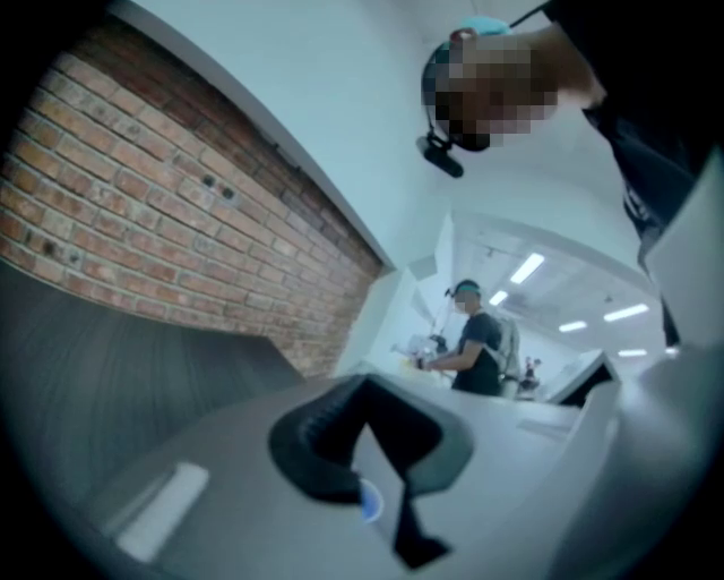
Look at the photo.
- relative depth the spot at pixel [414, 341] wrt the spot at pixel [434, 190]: 67cm
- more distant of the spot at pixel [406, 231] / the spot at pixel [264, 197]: the spot at pixel [406, 231]
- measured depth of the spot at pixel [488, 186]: 113cm
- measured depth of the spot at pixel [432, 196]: 124cm
